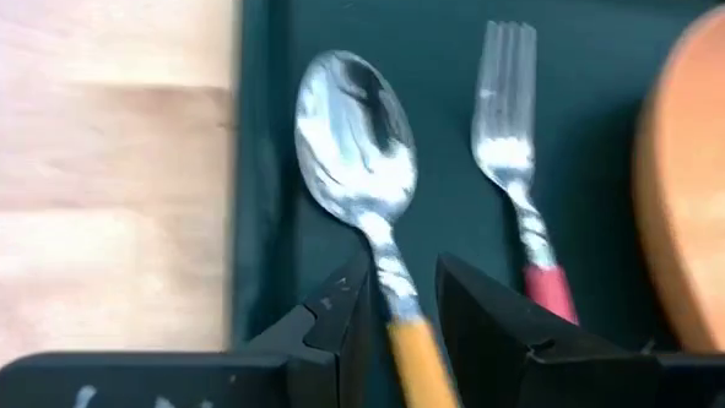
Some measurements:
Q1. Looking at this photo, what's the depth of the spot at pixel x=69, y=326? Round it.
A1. 0.11 m

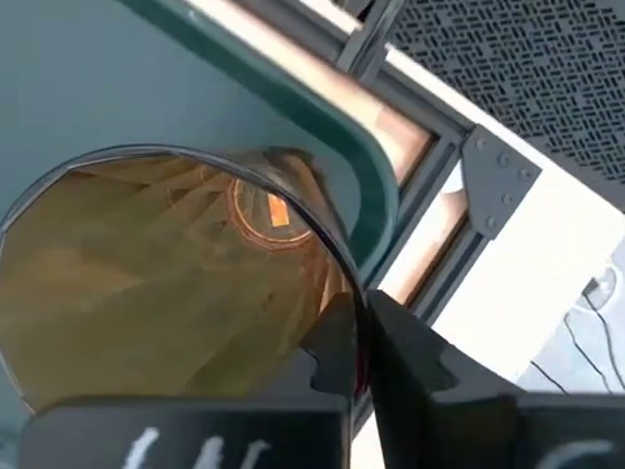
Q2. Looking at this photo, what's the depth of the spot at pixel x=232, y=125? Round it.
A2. 0.25 m

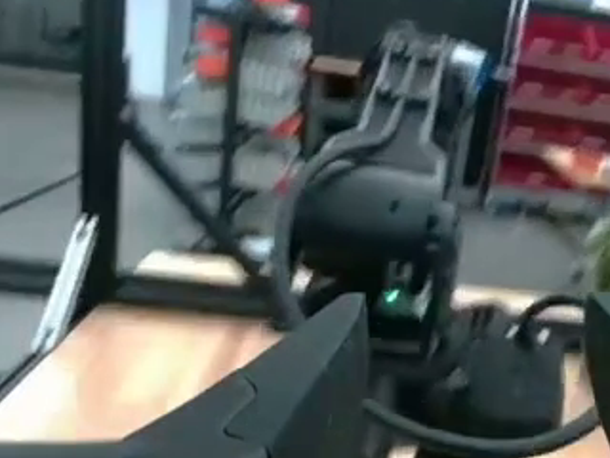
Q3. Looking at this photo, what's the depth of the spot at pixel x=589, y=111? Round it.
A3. 3.22 m

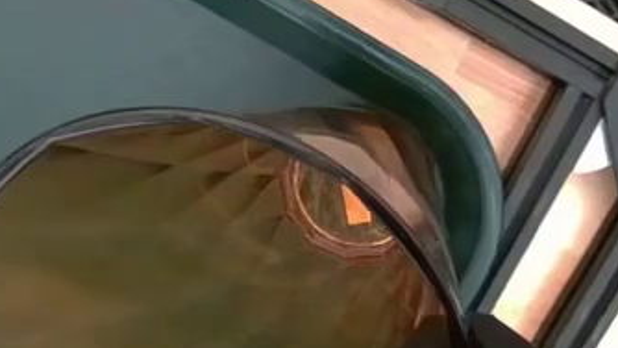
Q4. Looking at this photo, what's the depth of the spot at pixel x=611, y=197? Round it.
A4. 0.21 m

